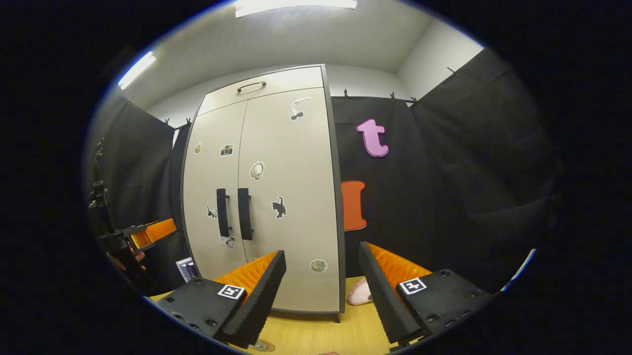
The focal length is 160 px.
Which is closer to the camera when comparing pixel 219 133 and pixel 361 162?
pixel 219 133

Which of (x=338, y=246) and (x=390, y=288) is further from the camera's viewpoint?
(x=338, y=246)

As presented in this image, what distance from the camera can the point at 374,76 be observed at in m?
1.42

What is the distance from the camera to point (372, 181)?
886mm

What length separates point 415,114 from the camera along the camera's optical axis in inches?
36.00

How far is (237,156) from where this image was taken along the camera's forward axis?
0.40 metres

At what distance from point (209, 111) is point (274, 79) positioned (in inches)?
11.52

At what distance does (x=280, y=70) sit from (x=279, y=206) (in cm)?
58.2

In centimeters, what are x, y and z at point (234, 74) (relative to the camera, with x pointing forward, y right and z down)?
(147.7, -115.5, -169.8)

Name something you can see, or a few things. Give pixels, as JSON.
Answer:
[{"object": "coaster", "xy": [260, 346]}, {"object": "wooden table", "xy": [321, 335]}]

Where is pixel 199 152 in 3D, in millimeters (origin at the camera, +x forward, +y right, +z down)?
(417, -399, -110)

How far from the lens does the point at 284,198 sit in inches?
14.56

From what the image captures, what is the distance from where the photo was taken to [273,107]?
16.12 inches

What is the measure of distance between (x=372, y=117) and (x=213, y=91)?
952mm

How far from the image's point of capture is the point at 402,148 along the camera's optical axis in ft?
2.92

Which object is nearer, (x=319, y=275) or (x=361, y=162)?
(x=319, y=275)

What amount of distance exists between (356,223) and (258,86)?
0.91 meters

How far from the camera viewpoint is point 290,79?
450mm
